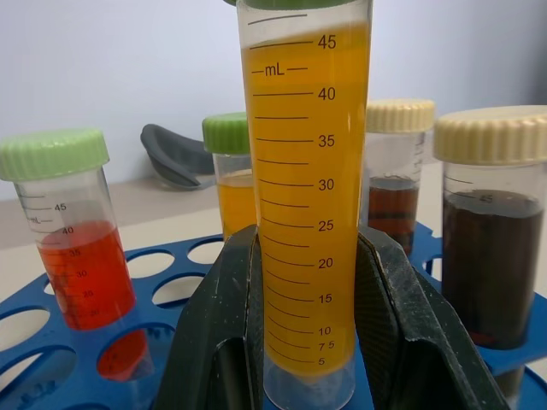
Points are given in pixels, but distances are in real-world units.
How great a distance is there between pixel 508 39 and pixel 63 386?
103.3 centimetres

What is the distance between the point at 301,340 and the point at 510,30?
998 millimetres

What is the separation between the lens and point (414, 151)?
0.16 metres

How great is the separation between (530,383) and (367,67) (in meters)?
0.16

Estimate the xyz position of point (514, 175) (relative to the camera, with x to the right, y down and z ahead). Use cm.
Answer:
(7.2, -0.9, 10.1)

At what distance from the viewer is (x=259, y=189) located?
83 millimetres

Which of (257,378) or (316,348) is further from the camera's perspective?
(316,348)

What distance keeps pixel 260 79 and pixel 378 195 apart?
112 mm

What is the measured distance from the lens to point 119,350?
0.478 feet

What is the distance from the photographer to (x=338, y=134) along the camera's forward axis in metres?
0.07

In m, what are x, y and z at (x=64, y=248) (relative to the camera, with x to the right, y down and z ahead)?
(-0.084, 0.018, 0.136)

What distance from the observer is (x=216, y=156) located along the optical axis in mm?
144

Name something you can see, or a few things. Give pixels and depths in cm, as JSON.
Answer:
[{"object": "smaller yellow tube", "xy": [232, 184], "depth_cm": 14.8}, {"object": "tall orange-yellow tube", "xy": [308, 188], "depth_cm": 7.5}]

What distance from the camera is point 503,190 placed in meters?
0.10

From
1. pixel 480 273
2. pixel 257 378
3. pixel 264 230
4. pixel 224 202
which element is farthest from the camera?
pixel 224 202

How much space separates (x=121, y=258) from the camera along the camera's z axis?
0.15m

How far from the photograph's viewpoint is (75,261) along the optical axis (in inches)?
5.41

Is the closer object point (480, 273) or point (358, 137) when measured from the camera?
point (358, 137)
